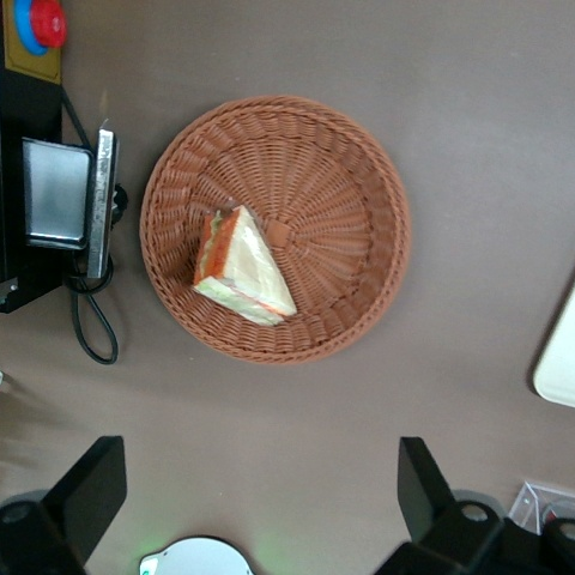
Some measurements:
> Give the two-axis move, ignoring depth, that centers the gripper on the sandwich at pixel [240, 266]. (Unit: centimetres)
left by 5 centimetres, then up by 3 centimetres
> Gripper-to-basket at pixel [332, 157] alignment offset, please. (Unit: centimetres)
right by 5 centimetres, then up by 14 centimetres
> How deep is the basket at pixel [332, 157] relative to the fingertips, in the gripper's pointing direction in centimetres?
38 centimetres
